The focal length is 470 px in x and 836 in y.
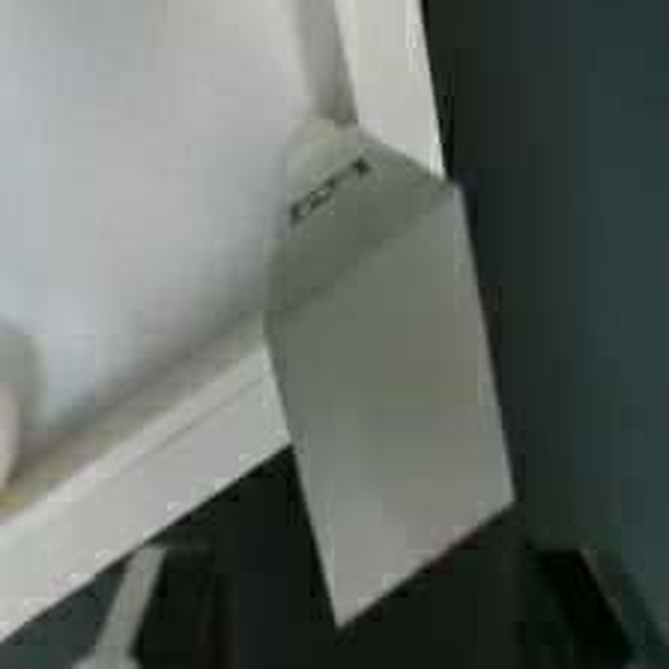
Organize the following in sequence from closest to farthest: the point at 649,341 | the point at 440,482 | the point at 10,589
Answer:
the point at 440,482 → the point at 10,589 → the point at 649,341

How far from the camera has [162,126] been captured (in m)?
0.19

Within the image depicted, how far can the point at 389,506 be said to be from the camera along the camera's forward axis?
0.07m

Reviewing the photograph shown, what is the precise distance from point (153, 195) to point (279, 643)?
15.3cm

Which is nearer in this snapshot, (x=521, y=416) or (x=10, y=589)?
(x=10, y=589)

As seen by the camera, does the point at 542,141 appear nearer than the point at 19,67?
No

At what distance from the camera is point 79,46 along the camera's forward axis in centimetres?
18.2

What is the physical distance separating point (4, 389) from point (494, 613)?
259 mm

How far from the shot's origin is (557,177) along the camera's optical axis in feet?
0.72

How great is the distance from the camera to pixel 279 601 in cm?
25.8

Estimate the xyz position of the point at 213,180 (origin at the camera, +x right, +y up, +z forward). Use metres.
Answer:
(-0.053, 0.035, 0.199)

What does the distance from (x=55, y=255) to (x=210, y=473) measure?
0.08 meters

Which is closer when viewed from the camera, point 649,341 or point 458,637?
point 649,341

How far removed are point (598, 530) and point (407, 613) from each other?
11.2 centimetres

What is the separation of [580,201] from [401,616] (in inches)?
6.10

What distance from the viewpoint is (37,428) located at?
21.5 cm

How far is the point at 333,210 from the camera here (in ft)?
0.32

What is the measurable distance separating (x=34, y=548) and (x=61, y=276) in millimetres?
66

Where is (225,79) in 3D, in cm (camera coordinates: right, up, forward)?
(-4.6, 5.7, 19.1)

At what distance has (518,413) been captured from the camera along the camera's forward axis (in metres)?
0.24

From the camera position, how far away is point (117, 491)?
7.78 inches

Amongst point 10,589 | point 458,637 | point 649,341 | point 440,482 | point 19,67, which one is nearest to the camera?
point 440,482

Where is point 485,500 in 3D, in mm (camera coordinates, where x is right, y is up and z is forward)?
(24, -16, 77)
